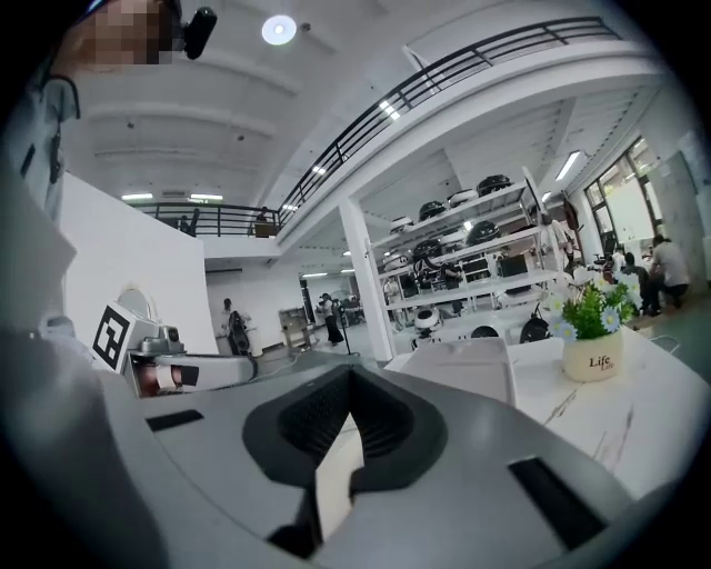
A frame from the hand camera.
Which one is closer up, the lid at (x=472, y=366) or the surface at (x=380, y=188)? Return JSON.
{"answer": "lid at (x=472, y=366)"}
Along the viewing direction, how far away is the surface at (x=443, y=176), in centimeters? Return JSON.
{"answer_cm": 239}
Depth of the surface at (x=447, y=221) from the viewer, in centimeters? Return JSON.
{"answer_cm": 174}
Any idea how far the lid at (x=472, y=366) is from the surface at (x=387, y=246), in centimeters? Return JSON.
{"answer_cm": 230}
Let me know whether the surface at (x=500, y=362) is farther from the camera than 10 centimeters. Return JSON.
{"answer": true}
